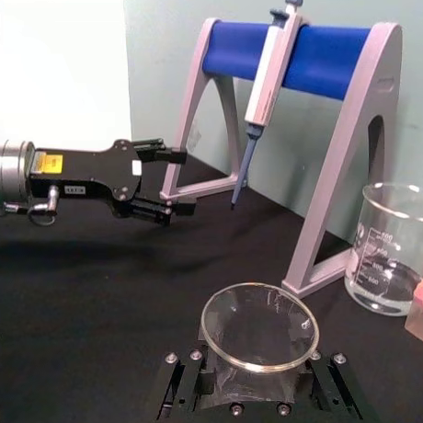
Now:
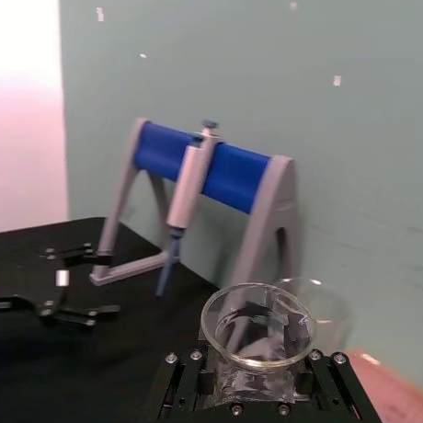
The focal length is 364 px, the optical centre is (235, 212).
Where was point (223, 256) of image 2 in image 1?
[298, 174]
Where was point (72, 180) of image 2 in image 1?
[136, 115]
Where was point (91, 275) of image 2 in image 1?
[161, 192]
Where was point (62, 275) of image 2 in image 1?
[136, 165]
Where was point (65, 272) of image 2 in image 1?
[139, 162]
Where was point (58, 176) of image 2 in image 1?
[123, 111]
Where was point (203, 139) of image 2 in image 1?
[287, 17]
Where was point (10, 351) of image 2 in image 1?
[87, 253]
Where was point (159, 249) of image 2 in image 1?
[227, 175]
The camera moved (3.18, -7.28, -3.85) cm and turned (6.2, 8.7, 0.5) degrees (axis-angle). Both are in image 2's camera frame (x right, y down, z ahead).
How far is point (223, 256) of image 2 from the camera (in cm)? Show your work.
Match in image 1: (298, 174)
Lens distortion: small
Corrected for the turn = (298, 174) rotated by (-6.2, -8.7, -0.5) degrees = (242, 214)
Shift in y = 214 - 256 = -42 px
Pixels from centre = 214 - 212 = 2 px
Depth = (focal length * move down - pixels from centre * move ahead) / shift = (364 * (-7.28) - 2 * (-3.85)) / (-42) = (-2649.92 - (-7.7)) / (-42) = -2642.22 / (-42) = 62.9 cm
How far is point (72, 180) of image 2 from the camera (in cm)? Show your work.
Match in image 1: (136, 115)
Lens distortion: small
Corrected for the turn = (136, 115) rotated by (-6.2, -8.7, -0.5) degrees = (76, 153)
Shift in y = 153 - 180 = -27 px
Pixels from centre = 153 - 212 = -59 px
Depth = (focal length * move down - pixels from centre * move ahead) / shift = (364 * (-7.28) - (-59) * (-3.85)) / (-27) = (-2649.92 - 227.15) / (-27) = -2877.07 / (-27) = 106.6 cm
